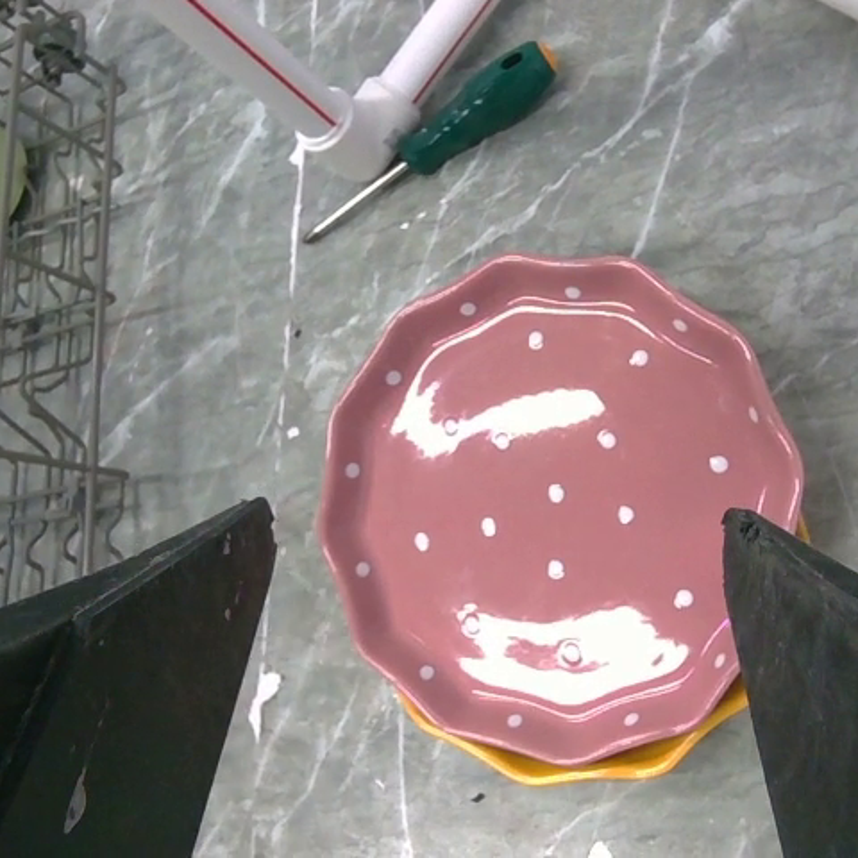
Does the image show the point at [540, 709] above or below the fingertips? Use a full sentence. The point at [540, 709] appears below the fingertips in the image.
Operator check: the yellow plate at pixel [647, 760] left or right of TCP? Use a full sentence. To line up with the yellow plate at pixel [647, 760], the gripper must shift right.
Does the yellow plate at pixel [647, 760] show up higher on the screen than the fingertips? No.
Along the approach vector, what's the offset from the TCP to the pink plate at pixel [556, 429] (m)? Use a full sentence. Only counting the approach direction, the pink plate at pixel [556, 429] is forward of the fingertip plane by 0.119 meters.
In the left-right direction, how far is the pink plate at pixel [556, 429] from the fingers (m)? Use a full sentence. The lateral offset of the pink plate at pixel [556, 429] from the gripper fingertips is 0.019 meters to the right.
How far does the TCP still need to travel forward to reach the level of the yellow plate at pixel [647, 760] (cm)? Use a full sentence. Ignoring sideways offset, the yellow plate at pixel [647, 760] is ahead of the fingertips along the approach axis by 0.8 centimeters.
